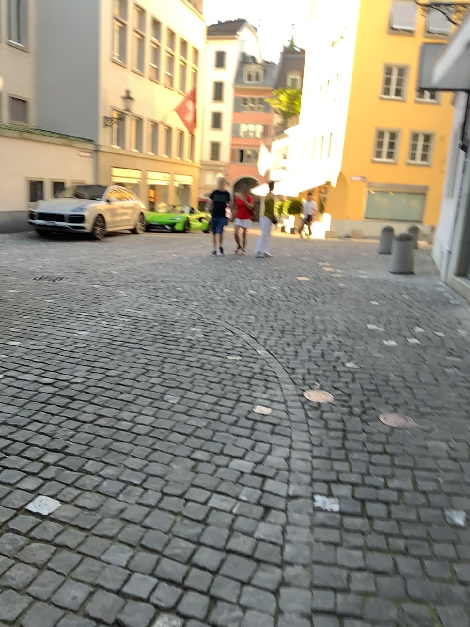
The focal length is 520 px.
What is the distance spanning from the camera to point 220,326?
16.1 feet

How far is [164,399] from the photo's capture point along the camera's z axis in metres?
3.11

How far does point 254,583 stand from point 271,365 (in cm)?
222

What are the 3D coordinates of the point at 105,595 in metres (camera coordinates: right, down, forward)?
(-0.40, 0.90, 1.62)

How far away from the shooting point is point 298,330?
485 cm

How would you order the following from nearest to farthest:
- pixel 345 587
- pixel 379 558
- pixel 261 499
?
1. pixel 345 587
2. pixel 379 558
3. pixel 261 499

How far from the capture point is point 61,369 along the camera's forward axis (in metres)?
3.42

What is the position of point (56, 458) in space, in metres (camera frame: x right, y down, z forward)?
(-0.80, 0.68, 2.35)

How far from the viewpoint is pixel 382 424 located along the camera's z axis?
2.93 metres

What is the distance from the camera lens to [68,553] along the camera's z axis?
1.78m

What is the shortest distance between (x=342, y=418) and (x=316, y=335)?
5.72ft

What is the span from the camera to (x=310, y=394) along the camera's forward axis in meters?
3.30

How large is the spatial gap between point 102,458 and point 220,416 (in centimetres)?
77

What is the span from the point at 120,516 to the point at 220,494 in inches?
17.1

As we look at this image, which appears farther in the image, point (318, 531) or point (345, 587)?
point (318, 531)

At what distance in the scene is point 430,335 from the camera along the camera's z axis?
15.5 ft

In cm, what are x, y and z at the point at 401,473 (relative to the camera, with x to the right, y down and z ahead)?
(78, 77, 243)

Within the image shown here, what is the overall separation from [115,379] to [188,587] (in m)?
1.82

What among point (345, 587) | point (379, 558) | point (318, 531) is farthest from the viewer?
point (318, 531)

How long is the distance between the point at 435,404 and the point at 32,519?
2.35m

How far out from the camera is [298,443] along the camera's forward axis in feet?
8.86

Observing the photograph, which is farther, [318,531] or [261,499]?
[261,499]

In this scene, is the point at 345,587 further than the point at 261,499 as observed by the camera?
No
